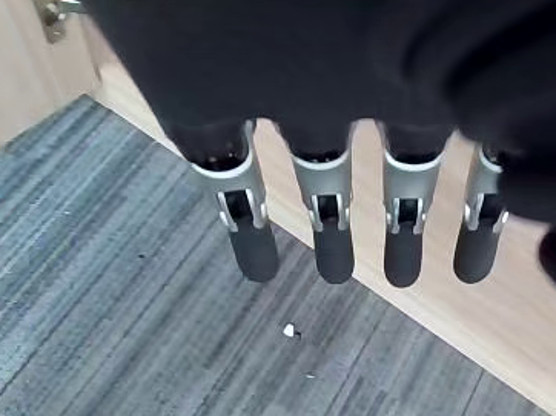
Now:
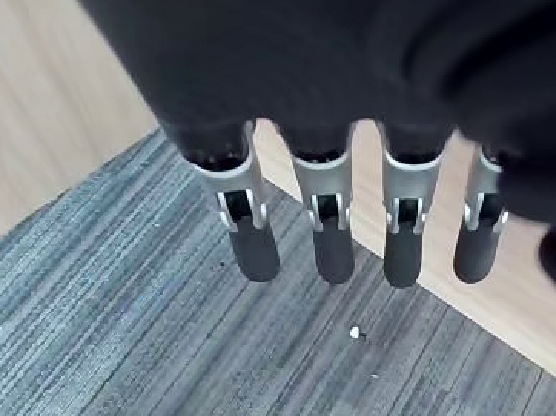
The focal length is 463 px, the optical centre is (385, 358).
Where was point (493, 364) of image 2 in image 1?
[434, 364]
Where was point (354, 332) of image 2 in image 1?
[288, 330]
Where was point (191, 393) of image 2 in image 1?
[105, 396]
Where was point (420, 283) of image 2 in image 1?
[359, 280]
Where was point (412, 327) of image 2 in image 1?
[350, 326]
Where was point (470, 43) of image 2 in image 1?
on the gripper
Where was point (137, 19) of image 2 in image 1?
on the gripper
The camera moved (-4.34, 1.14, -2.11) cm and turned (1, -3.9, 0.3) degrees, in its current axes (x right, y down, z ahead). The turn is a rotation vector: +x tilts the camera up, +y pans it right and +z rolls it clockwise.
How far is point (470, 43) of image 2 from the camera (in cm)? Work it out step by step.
Same point in image 1: it moves with the camera, so can't triangulate
Depth ≈ 4.7 cm
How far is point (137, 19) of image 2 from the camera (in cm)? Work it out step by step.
Same point in image 1: it moves with the camera, so can't triangulate
Depth ≈ 5.4 cm
